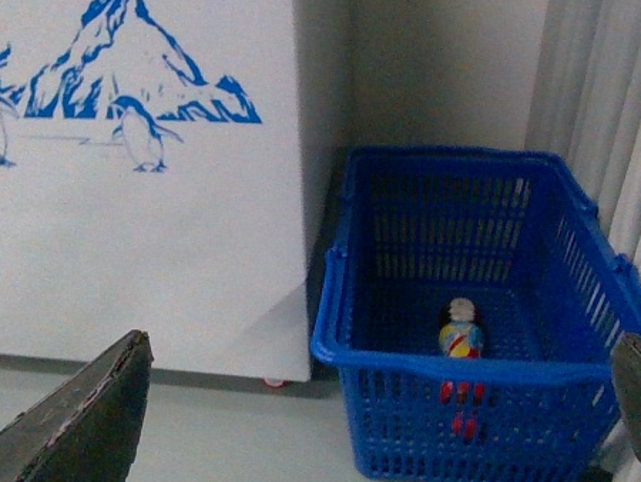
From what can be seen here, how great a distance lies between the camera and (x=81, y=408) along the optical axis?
0.08 metres

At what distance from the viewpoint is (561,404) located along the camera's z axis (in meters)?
0.58

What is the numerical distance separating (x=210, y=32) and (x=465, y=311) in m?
0.55

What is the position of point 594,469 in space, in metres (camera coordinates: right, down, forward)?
(0.344, 0.287, 0.708)

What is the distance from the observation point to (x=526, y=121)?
0.96 metres

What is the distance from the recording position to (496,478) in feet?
2.24

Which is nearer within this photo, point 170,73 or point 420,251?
point 170,73

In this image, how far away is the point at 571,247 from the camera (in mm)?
742

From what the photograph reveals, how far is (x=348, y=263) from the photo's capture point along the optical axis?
0.70 meters

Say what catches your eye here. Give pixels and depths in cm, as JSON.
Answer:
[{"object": "blue basket", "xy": [559, 421], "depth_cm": 59.9}]

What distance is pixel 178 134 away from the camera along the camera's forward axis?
579mm

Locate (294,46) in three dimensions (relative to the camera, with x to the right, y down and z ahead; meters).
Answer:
(-0.025, -0.181, 0.523)

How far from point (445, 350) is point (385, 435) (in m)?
0.20

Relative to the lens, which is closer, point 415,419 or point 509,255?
point 415,419

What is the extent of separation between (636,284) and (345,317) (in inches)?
12.23

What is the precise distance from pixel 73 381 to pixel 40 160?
23.49 inches

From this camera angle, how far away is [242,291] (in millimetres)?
686
